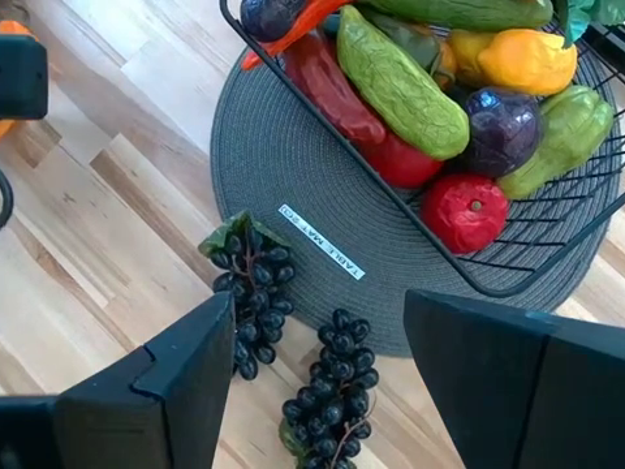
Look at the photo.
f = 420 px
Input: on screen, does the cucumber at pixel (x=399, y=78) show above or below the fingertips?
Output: In the image, the cucumber at pixel (x=399, y=78) is above the fingertips.
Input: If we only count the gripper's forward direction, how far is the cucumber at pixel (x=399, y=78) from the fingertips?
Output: 21.2 cm in the pointing direction.
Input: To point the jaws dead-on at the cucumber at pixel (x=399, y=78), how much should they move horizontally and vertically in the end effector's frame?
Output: Aligning the claw with the cucumber at pixel (x=399, y=78) in gripper coordinates takes 6.8 cm to the right and 5.5 cm up.
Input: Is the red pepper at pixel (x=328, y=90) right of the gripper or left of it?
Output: I'm going with right.
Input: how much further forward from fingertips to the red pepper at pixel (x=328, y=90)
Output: 23.3 cm from the fingertips.
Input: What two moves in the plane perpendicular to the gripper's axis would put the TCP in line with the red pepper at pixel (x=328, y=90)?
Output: In the tool frame, pointing the fingers straight at the red pepper at pixel (x=328, y=90) calls for a shift of 2.2 cm to the right and 4.7 cm up.
